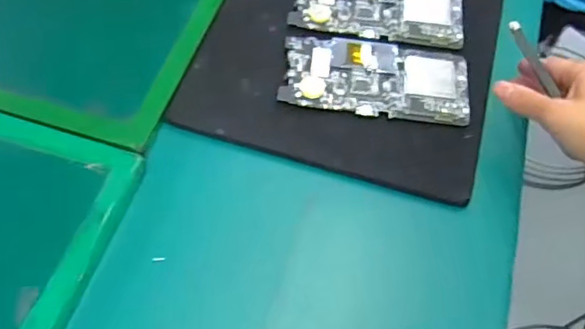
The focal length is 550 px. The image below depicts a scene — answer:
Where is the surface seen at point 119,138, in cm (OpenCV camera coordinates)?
(-13.4, -2.0, 42.4)

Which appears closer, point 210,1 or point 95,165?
point 95,165

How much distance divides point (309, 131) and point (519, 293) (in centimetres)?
123.9

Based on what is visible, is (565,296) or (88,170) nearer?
(88,170)

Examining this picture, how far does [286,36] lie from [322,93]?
0.070 metres

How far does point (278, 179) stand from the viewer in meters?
0.429

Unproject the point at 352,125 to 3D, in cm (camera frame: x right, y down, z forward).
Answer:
(4.8, -3.1, 44.3)

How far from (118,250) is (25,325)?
0.072 m

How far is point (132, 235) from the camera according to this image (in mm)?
396

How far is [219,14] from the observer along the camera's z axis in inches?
19.47

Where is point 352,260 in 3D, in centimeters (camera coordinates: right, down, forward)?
(4.4, 7.1, 40.7)

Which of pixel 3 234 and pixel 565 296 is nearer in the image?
pixel 3 234

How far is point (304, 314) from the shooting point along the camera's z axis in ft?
1.280

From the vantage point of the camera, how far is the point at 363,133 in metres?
0.441

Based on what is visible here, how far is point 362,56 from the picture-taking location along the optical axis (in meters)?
0.469

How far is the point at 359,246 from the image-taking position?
41.1 centimetres

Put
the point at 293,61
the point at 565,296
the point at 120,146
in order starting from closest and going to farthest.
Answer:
the point at 120,146 < the point at 293,61 < the point at 565,296

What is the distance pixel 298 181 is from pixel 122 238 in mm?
137

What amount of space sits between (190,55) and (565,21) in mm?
750

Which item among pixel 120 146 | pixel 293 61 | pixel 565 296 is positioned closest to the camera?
pixel 120 146

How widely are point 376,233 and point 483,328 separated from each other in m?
0.097

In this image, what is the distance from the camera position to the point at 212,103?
1.463ft

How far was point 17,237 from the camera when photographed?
38.0 centimetres
